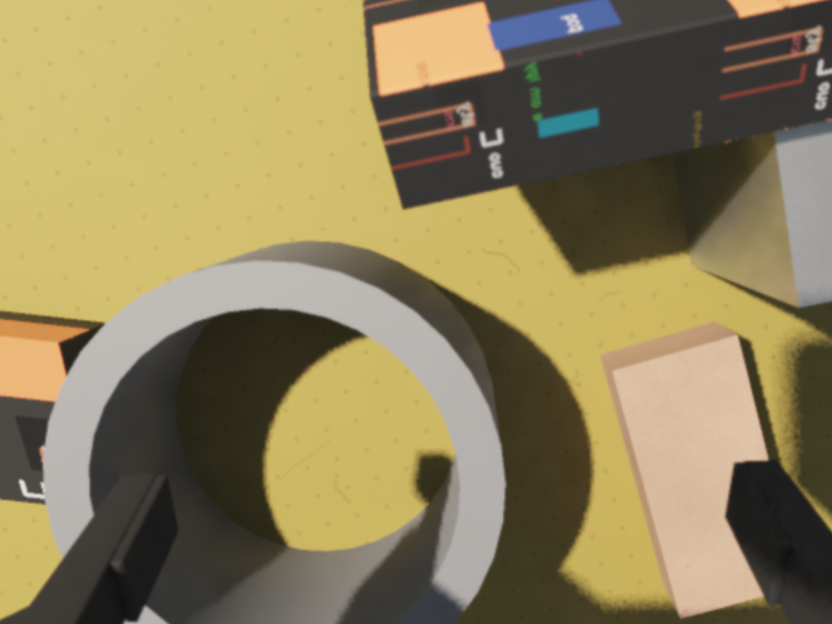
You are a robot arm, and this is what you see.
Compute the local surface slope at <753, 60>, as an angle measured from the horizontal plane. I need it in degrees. 38°
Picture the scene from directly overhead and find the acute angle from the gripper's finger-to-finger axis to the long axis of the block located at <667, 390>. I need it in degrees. 74°
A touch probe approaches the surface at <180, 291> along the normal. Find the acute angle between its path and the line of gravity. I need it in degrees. 0°
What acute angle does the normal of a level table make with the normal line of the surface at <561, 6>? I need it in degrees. 52°
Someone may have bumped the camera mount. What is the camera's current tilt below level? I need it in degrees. 79°
